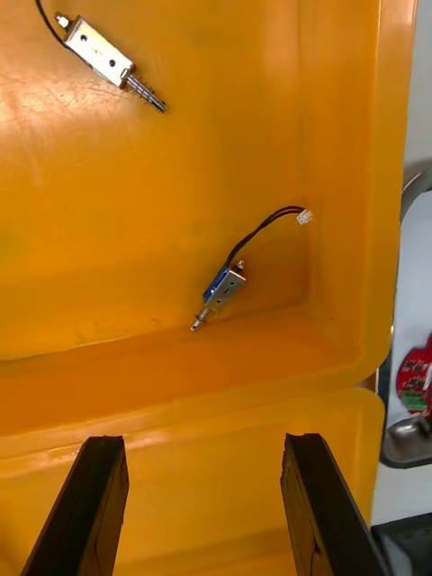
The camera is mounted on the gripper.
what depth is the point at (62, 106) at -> 7.2 in
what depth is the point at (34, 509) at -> 12.2 in
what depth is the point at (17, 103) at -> 7.0 in
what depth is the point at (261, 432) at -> 11.9 in
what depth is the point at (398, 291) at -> 10.0 in
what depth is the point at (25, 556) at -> 13.2 in
